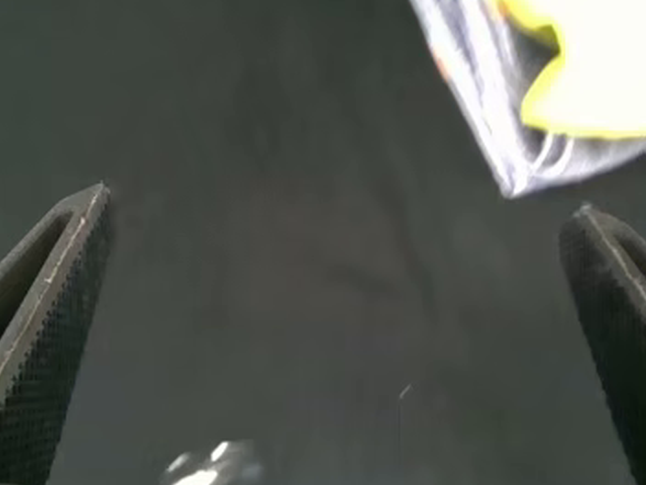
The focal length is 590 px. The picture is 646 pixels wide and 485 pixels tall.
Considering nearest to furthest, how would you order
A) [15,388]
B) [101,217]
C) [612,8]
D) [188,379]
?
[15,388]
[101,217]
[612,8]
[188,379]

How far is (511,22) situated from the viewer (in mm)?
349

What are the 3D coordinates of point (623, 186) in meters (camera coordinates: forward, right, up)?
(0.410, 0.198, 0.037)

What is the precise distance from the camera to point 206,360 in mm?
359

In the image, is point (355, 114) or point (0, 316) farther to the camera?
point (355, 114)

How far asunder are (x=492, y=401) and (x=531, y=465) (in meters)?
0.049

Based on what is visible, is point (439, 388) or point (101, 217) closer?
point (101, 217)

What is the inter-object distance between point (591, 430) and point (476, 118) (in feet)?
0.703

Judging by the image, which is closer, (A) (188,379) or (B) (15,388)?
(B) (15,388)

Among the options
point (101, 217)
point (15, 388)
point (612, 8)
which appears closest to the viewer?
point (15, 388)

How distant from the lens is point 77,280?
97 millimetres

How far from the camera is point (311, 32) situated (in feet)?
1.270

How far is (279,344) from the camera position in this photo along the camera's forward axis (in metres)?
0.366

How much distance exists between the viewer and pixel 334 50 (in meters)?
0.388

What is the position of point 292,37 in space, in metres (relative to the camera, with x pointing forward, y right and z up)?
(0.385, -0.020, 0.131)

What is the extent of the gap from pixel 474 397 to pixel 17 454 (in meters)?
0.344

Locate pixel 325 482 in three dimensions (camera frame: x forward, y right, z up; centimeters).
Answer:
(36.3, 0.1, -14.9)

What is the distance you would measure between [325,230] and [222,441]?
0.146 meters

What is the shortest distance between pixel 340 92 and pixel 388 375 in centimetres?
18.2

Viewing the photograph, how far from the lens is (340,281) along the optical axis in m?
0.375

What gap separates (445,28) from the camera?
379mm

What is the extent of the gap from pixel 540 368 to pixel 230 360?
19.9cm

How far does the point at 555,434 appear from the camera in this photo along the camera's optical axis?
0.388 m
